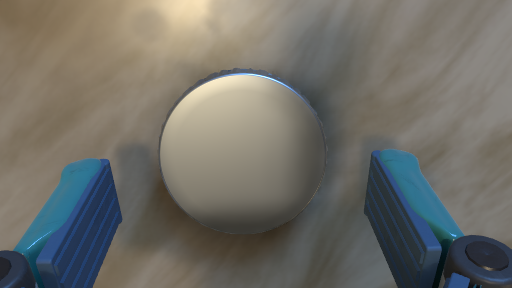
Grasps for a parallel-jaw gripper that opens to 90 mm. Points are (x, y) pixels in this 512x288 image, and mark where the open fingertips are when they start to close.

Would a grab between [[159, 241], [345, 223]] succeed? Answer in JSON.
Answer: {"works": false, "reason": "slips"}

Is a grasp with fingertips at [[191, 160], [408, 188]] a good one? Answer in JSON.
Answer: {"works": false, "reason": "finger_hits_object"}

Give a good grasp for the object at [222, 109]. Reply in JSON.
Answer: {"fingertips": [[135, 145], [350, 152]]}

